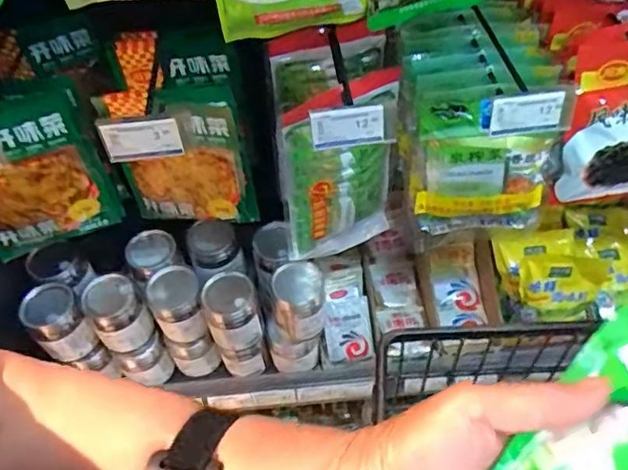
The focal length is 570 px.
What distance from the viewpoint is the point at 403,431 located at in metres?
0.243

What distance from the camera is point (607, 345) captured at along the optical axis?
245 mm

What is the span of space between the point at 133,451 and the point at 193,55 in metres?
0.502

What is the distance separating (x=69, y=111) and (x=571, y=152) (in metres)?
0.576

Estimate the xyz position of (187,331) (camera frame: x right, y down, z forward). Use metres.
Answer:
(-0.171, 0.131, 0.783)

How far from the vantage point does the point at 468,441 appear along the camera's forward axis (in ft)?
0.750

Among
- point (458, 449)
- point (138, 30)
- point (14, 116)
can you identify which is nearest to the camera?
point (458, 449)

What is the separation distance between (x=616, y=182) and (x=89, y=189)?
647 millimetres

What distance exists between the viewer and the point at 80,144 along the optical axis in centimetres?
63.4

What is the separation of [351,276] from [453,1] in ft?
1.572

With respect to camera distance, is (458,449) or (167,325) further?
(167,325)

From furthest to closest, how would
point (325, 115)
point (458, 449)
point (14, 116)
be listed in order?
point (14, 116) > point (325, 115) > point (458, 449)

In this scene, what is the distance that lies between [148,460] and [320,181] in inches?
16.96

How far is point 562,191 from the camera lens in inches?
27.77

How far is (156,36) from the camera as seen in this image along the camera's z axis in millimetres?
645

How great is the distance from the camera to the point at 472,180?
2.118ft

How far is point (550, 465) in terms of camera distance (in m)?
0.234

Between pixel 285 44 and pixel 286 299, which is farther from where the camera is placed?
pixel 286 299

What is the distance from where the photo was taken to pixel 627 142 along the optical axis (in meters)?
0.662

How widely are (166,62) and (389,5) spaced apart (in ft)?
0.916

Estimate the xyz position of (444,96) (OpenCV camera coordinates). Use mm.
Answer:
(139, -147, 595)

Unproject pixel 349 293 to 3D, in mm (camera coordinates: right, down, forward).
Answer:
(57, 93, 909)

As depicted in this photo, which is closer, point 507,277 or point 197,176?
point 197,176
